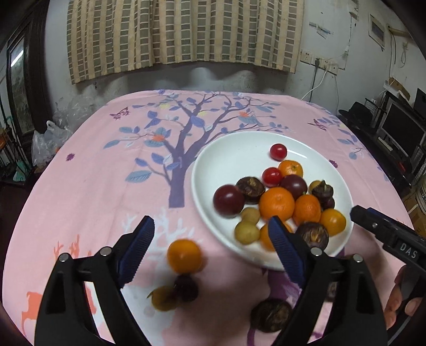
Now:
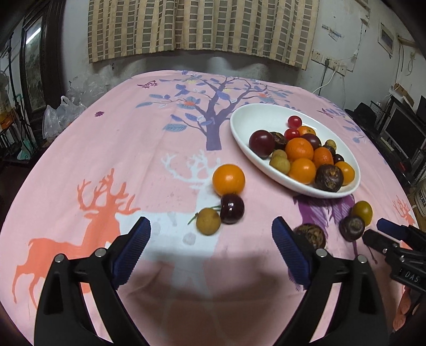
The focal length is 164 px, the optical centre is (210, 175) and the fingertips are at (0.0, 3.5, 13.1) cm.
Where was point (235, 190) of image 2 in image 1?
[190, 270]
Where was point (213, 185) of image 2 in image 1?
[168, 262]
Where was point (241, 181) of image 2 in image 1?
[197, 260]
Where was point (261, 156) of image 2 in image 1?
[227, 216]
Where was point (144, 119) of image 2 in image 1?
[110, 165]
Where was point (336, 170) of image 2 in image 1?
[320, 232]
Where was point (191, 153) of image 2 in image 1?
[152, 213]
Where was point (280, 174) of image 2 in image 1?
[241, 253]
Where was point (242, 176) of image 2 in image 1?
[198, 254]
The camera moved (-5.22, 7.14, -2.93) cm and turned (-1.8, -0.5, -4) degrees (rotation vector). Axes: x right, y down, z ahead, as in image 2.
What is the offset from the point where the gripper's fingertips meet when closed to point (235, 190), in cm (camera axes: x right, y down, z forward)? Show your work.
In image 1: (190, 270)
Lens distortion: too large to triangulate
Depth by eye ≈ 17.4 cm
Right of the camera = (x − centre x) × depth ÷ focal length = (235 − 210) × 17.4 ÷ 164 = 2.7 cm
Down from the camera = (y − centre y) × depth ÷ focal length = (190 − 175) × 17.4 ÷ 164 = 1.6 cm
From the fingertips = (right, down, depth) − fingertips = (2.7, 1.6, 17.4) − (0.0, 3.5, 13.1) = (2.7, -1.9, 4.3) cm
Between the fingers? no
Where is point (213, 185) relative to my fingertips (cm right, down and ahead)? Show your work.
In image 1: (168, 262)
Lens distortion: too large to triangulate
Depth by eye ≈ 18.4 cm
Right of the camera = (x − centre x) × depth ÷ focal length = (213 − 210) × 18.4 ÷ 164 = 0.3 cm
Down from the camera = (y − centre y) × depth ÷ focal length = (185 − 175) × 18.4 ÷ 164 = 1.1 cm
From the fingertips = (right, down, depth) − fingertips = (0.3, 1.1, 18.4) − (0.0, 3.5, 13.1) = (0.3, -2.4, 5.3) cm
Between the fingers? no
